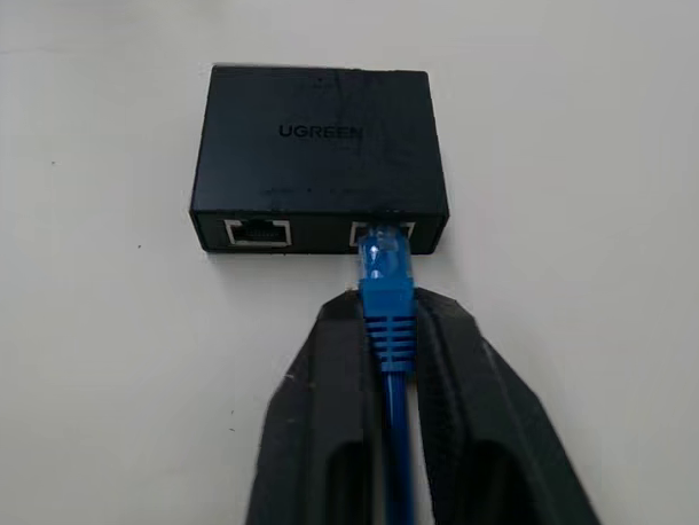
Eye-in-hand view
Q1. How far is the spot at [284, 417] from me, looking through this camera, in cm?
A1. Close to 6.3 cm.

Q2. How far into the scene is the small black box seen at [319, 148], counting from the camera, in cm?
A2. Roughly 10.7 cm from the viewpoint.

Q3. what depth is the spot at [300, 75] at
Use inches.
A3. The spot at [300, 75] sits about 4.6 in away.

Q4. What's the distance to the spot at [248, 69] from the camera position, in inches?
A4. Looks like 4.6 in.

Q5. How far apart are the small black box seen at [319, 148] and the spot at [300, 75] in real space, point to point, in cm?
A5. ~2.4 cm

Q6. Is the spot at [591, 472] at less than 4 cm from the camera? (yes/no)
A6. No.

